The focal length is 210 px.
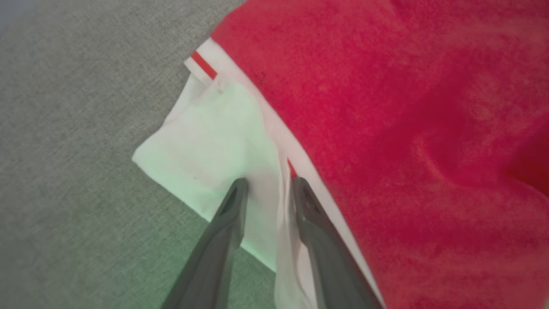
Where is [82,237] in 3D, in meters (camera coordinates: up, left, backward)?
(-0.044, 0.093, -0.099)

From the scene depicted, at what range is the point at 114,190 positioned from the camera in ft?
0.336

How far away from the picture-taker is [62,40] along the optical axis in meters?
0.109

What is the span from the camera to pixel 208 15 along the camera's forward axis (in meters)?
0.117

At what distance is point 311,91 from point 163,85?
0.077 meters

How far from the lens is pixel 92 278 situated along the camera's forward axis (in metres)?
0.098

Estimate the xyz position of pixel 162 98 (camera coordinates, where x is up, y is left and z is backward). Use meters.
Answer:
(0.026, 0.058, -0.109)

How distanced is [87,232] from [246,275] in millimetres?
81

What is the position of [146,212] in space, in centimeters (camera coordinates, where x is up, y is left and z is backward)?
(-3.2, 6.3, -10.3)

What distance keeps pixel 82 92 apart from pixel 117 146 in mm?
35

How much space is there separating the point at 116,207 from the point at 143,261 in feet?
0.097

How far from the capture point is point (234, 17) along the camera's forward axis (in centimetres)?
11.9

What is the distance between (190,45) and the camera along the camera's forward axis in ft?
0.373

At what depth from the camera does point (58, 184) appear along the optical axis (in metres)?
0.100

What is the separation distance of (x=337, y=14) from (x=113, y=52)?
130mm

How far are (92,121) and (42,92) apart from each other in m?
0.033

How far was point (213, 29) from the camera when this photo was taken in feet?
0.378

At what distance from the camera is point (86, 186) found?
101mm
